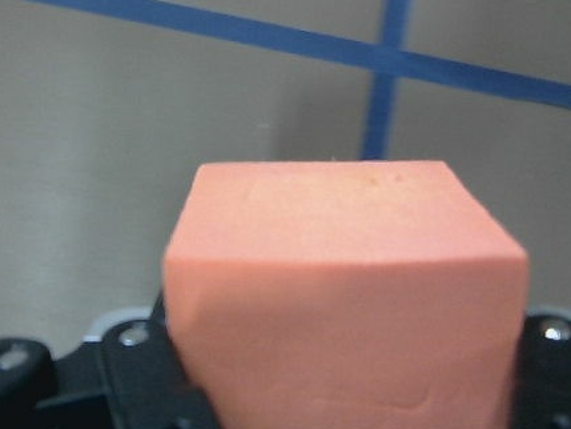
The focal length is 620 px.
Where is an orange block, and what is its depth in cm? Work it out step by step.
Location: (345, 296)
Edge pixels: (165, 303), (525, 303)
Apparent size = 525 - 165 = 360 px
Physical size ~ 6.2 cm
Depth = focal length * physical size / apparent size = 620 * 6.2 / 360 = 10.7 cm
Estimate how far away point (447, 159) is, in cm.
23.4
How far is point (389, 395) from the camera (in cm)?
10.7
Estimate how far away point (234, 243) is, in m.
0.111
